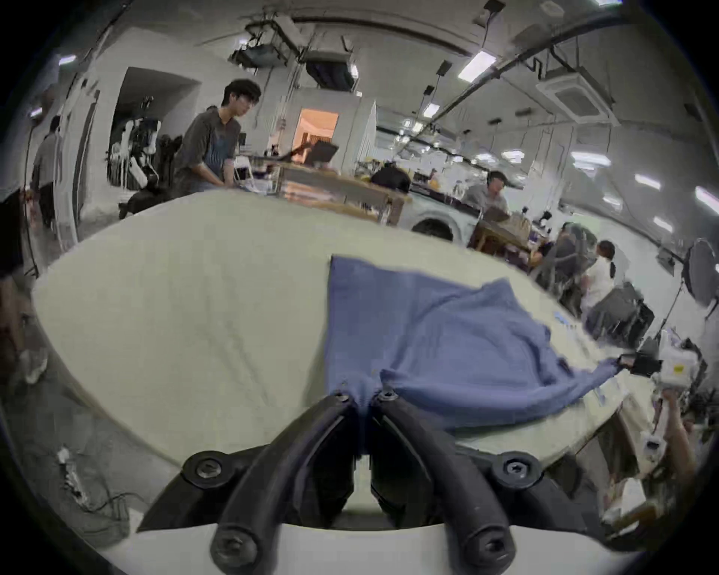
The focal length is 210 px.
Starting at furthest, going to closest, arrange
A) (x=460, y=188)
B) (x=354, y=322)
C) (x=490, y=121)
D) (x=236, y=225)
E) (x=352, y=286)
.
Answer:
(x=490, y=121) > (x=460, y=188) > (x=236, y=225) > (x=352, y=286) > (x=354, y=322)

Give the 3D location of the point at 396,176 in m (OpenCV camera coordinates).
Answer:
(0.235, -0.730, 1.259)

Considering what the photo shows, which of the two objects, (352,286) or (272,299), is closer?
(272,299)

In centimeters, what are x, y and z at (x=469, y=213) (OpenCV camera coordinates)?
(81.0, -55.4, 138.8)

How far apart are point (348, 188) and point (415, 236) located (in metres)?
0.517

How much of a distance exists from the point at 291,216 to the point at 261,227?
20.6 centimetres

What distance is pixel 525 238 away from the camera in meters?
1.445

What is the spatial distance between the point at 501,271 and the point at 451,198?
66.1cm

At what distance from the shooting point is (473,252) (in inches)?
47.88

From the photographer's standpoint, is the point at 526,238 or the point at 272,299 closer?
the point at 272,299

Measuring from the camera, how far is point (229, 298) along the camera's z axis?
0.969 feet

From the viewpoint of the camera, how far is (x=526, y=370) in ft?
1.066

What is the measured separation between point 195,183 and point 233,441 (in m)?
1.496

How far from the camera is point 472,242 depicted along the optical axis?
1.547 meters

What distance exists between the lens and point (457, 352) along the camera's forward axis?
1.081 feet

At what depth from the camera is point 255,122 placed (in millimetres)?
4123

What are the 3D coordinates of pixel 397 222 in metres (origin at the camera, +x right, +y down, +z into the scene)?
(0.269, -0.474, 1.467)

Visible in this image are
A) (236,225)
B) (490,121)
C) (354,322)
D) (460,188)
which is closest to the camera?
(354,322)

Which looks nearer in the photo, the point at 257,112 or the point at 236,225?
the point at 236,225

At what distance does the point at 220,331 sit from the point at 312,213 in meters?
0.769

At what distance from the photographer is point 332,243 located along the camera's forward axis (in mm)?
619

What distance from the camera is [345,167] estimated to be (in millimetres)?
5517

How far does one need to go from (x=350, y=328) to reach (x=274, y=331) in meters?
0.109
